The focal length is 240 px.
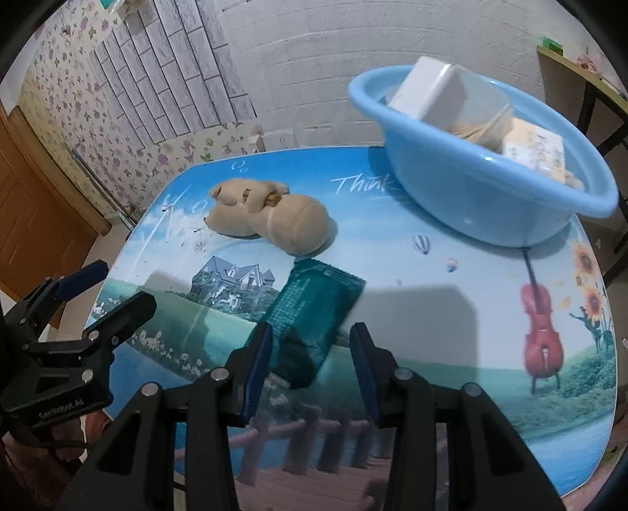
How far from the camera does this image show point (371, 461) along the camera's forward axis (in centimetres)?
9.2

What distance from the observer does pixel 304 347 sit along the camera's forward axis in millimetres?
129

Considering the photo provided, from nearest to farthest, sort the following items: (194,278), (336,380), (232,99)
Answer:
(336,380) → (194,278) → (232,99)

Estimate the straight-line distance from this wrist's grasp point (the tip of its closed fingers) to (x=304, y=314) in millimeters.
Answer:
13

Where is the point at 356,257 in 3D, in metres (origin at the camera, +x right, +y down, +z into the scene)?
(0.031, -0.006, 0.166)

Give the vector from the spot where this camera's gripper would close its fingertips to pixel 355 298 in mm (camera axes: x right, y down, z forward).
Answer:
(26, -16, 18)

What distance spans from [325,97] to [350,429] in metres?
0.730

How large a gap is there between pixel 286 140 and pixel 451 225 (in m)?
0.712

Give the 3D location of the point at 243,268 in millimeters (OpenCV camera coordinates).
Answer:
(-52, 2, 180)

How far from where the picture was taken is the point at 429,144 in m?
0.095

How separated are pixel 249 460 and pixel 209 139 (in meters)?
0.931

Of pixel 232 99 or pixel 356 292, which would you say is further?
pixel 232 99

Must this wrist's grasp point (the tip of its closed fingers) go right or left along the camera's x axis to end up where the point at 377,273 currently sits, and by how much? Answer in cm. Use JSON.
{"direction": "right", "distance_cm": 4.3}

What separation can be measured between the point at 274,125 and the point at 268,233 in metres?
0.678

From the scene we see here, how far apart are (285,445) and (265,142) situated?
0.832 metres

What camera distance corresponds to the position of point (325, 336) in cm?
13.1

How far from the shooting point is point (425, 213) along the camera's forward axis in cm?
17.5

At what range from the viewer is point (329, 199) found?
205 mm

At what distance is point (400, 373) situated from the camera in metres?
0.072

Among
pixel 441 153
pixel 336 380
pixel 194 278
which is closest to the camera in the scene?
pixel 441 153

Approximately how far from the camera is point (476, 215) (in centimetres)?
12.3

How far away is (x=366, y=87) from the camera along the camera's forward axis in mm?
146

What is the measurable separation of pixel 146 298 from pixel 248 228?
8.6 centimetres

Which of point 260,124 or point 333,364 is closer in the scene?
point 333,364

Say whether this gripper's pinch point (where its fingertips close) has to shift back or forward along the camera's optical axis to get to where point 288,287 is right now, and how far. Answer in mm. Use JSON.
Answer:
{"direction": "forward", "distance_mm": 23}

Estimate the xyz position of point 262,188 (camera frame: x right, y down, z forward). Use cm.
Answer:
(-3.2, -5.1, 15.0)

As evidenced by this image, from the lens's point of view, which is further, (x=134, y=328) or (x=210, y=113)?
(x=210, y=113)
